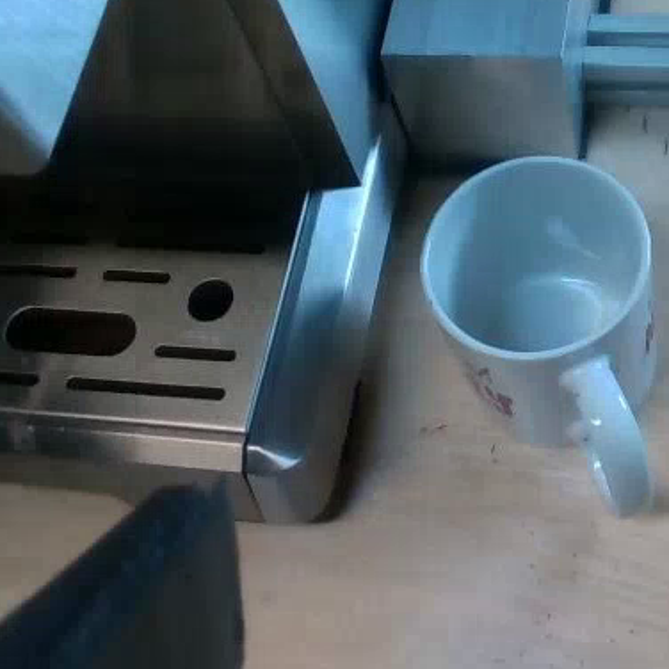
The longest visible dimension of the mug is 114 mm.
